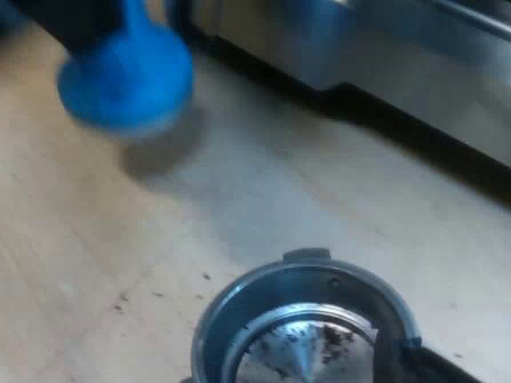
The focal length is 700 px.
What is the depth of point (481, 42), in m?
0.217
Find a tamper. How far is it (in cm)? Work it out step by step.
Pixel: (126, 66)
Endpoints: (97, 128), (161, 26)
Size in the image = sqrt((161 - 97)**2 + (128 - 26)**2) = 120 px
Physical size ~ 4.2 cm
Distance = focal length * physical size / size in the image = 700 * 4.2 / 120 = 24.5 cm
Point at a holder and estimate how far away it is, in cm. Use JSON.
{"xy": [303, 364], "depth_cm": 20.3}
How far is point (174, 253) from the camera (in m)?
0.256
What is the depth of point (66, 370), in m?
0.234
